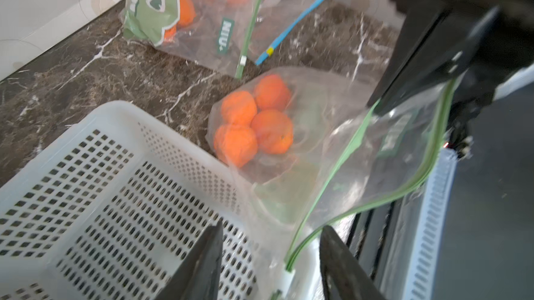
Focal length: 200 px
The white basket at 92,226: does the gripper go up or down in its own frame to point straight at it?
down
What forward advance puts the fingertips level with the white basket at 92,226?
~14.4 cm
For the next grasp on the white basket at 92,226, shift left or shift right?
left
